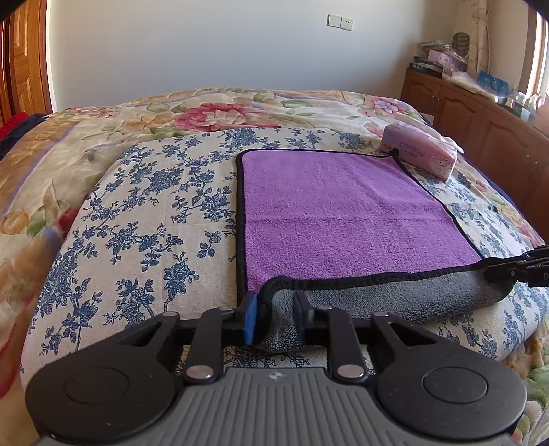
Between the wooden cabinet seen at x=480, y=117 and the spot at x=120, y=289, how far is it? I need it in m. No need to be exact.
1.60 meters.

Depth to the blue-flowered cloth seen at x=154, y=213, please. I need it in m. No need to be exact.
0.26 meters.

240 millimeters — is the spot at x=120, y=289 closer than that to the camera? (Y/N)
Y.

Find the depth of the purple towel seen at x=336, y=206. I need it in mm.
290 millimeters.

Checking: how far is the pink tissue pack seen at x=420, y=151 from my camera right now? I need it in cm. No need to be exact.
41 centimeters.

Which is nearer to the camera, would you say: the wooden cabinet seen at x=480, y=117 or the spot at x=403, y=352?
The spot at x=403, y=352.

